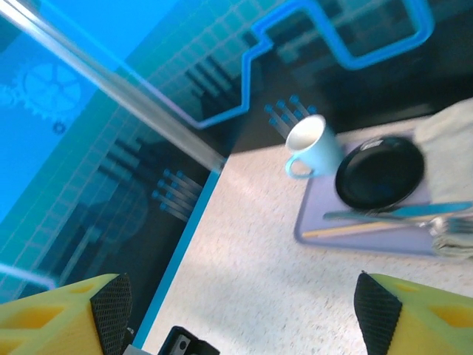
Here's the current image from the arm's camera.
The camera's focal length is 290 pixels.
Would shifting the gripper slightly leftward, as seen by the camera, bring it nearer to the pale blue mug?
no
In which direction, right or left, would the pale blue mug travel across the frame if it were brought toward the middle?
left
